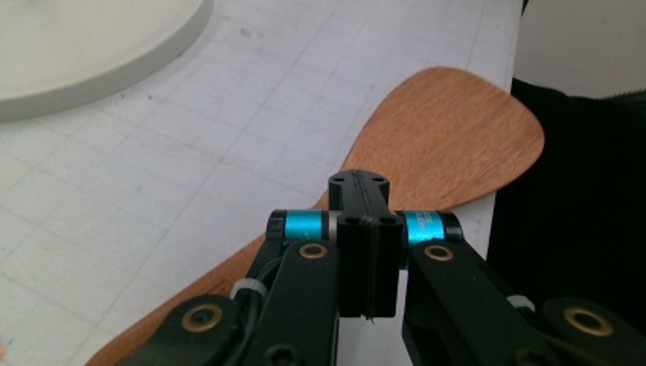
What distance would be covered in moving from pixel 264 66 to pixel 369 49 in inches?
2.64

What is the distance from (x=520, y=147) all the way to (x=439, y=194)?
2.10 inches

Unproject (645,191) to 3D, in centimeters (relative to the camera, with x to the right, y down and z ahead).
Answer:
(21.7, 0.6, 22.1)

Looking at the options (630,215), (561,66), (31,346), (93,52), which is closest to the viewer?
(31,346)

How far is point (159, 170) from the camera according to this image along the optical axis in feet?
0.493

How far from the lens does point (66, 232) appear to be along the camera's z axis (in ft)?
0.432

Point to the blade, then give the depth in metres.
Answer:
(448, 138), 0.166 metres

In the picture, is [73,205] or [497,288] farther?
[73,205]

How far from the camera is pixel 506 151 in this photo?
6.41 inches

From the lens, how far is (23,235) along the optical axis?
0.427 ft

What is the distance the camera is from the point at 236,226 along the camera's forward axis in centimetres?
13.8

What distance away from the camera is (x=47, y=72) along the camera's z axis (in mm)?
162

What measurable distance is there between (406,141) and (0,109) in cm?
19.2

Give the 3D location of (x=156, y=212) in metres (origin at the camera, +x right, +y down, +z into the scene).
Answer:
(-0.070, 0.012, 0.139)

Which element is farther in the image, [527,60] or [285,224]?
[527,60]

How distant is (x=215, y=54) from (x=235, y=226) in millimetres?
114

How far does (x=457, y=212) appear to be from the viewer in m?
0.148

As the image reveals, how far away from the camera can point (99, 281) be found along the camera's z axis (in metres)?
0.123
